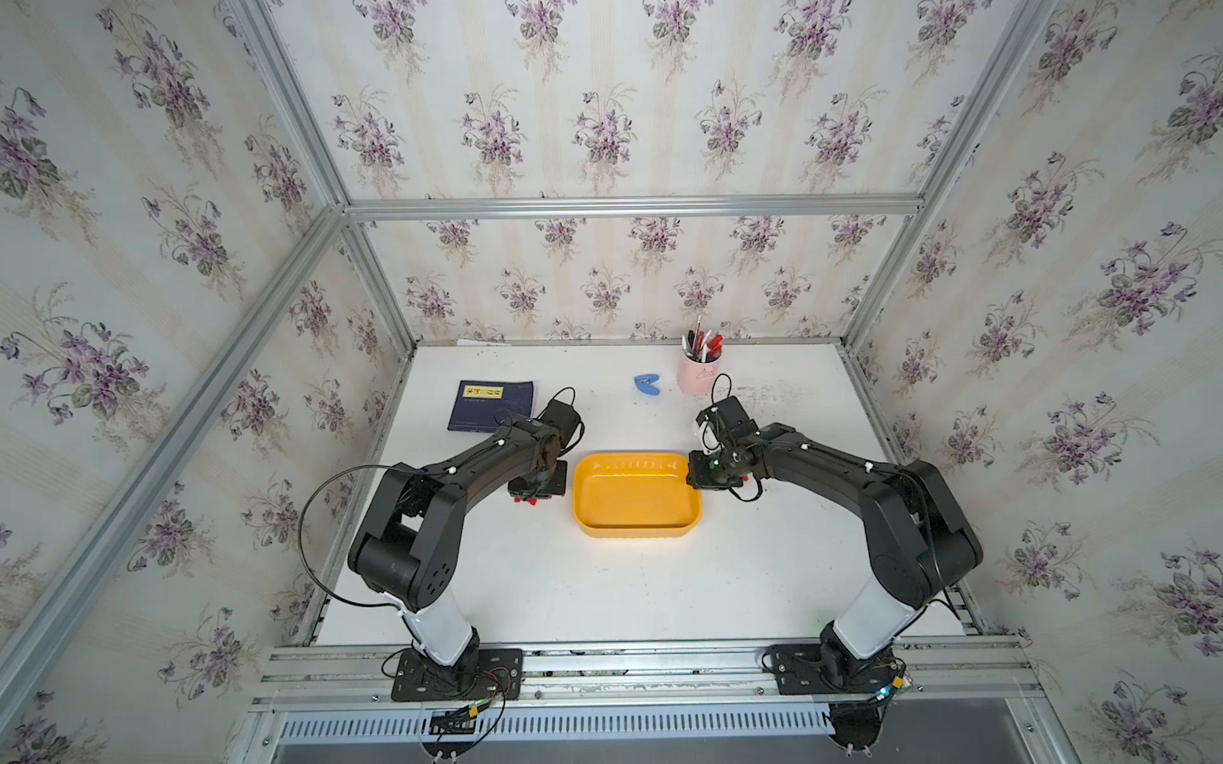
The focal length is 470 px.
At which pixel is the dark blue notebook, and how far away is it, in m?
(479, 406), 1.079 m
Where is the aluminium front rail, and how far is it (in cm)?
(958, 693), 74.2 cm
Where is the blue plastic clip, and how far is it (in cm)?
(644, 383), 112.6 cm
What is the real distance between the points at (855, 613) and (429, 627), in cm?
53.7
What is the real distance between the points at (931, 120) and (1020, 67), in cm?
13.1
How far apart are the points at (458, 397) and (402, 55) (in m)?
0.661
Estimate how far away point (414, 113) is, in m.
0.843
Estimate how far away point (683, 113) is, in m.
0.861
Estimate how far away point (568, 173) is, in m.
0.942
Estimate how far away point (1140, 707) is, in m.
0.617
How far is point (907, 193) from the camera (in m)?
0.969
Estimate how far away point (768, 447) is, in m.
0.655
